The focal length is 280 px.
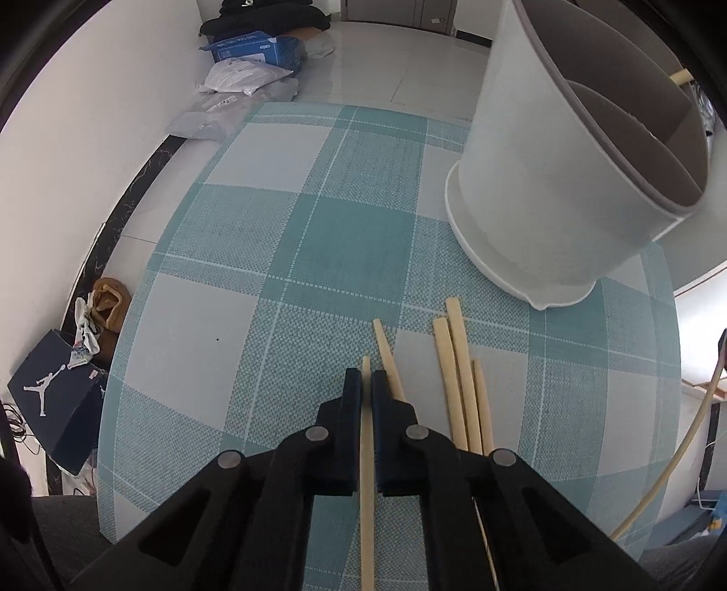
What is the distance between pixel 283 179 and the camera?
0.161 m

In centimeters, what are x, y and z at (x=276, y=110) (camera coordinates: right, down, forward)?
(-7.5, -17.3, 18.8)

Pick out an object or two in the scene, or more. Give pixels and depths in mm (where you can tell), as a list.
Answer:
- blue package (255, 50)
- pale wooden chopstick (367, 455): 113 mm
- dark shoe box (50, 400)
- white utensil holder (536, 191): 80 mm
- checked tablecloth (318, 227): 150 mm

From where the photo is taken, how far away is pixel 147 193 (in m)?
0.679

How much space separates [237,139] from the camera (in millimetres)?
175

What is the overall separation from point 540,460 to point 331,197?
192 millimetres

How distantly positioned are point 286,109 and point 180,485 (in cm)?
27.9

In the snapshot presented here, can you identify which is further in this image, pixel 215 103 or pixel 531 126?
pixel 215 103

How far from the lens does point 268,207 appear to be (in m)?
0.154

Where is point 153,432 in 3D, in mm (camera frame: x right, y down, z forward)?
(-113, 66, 109)

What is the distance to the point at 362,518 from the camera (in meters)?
0.104

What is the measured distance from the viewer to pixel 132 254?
0.612 m

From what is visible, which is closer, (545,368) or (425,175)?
(545,368)

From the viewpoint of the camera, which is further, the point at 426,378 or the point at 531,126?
the point at 426,378

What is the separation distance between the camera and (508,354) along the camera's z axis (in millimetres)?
131

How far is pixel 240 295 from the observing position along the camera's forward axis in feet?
0.446

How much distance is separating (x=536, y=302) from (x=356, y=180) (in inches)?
5.00

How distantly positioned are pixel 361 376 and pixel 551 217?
0.105 metres
